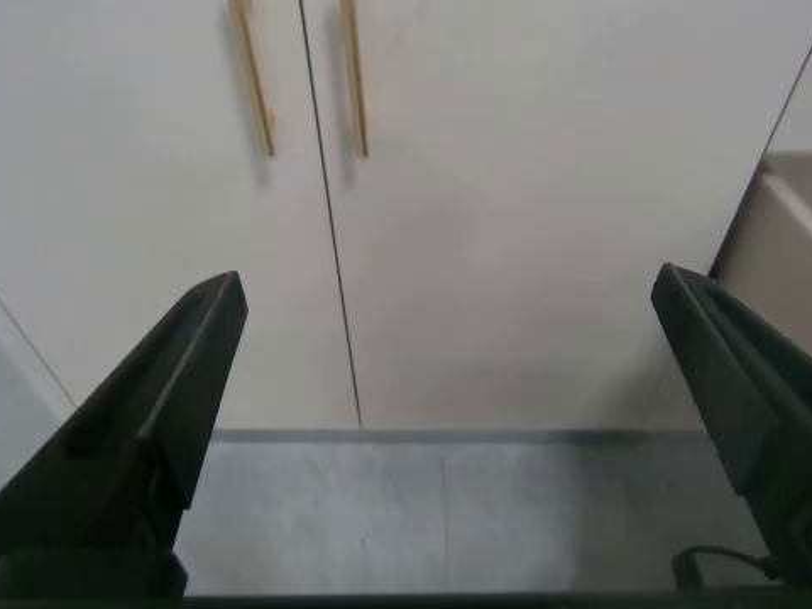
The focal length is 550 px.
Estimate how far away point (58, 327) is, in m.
0.653
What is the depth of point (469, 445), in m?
0.963
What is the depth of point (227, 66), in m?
0.441
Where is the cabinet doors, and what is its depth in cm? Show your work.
Pixel: (515, 202)
Opposite edges: (339, 213), (731, 213)
Size in pixels = 731 − 339 = 392 px
Physical size ≈ 40.1 cm
Distance = focal length × physical size ÷ size in pixels = 550 × 40.1 ÷ 392 = 56.3 cm
